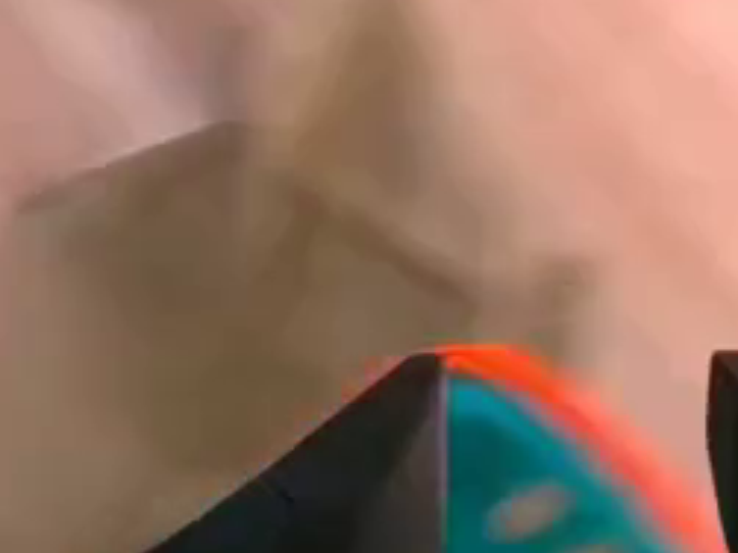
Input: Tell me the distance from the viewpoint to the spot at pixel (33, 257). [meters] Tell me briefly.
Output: The spot at pixel (33, 257) appears at a camera distance of 0.382 m.
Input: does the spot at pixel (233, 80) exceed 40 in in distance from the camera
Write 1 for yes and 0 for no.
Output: 0
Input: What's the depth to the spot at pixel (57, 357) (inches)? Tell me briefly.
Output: The camera is separated from the spot at pixel (57, 357) by 14.6 in.
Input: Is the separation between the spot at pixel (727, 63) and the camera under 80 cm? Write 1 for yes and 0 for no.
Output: 1
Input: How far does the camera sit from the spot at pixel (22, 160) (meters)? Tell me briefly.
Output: The spot at pixel (22, 160) lies at roughly 0.395 m from the camera.
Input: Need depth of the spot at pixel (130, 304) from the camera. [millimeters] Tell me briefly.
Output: The distance from the camera to the spot at pixel (130, 304) is 370 mm.
